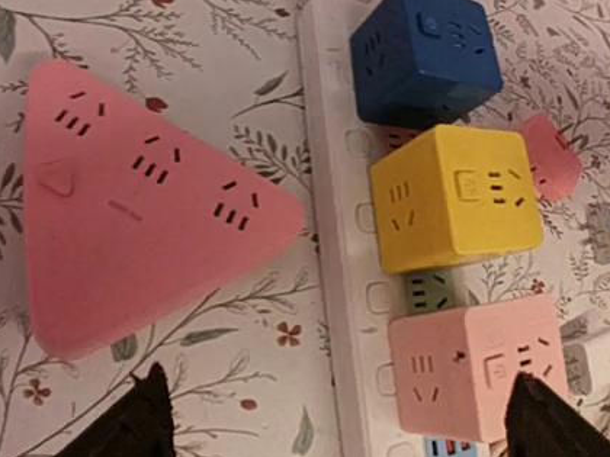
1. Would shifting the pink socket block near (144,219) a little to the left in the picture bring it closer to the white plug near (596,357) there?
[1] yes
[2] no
[2]
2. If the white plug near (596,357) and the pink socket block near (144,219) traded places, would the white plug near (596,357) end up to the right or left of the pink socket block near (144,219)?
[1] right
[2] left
[2]
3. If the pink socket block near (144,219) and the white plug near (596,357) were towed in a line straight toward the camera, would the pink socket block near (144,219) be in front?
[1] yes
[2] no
[1]
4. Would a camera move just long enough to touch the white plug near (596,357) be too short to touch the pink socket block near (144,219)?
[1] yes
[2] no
[2]
